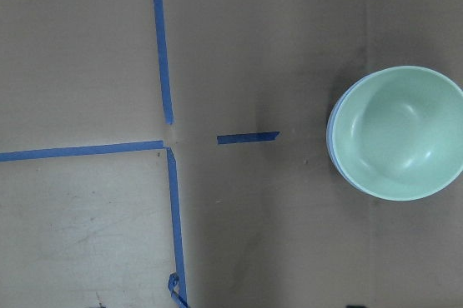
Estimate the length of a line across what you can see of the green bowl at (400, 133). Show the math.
Physical span ≈ 13.7 cm
Opposite edges: (394, 67), (394, 200)
Span in pixels = 200 − 67 = 133 px
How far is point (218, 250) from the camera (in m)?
0.475
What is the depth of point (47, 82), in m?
0.446
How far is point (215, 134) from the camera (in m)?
0.457
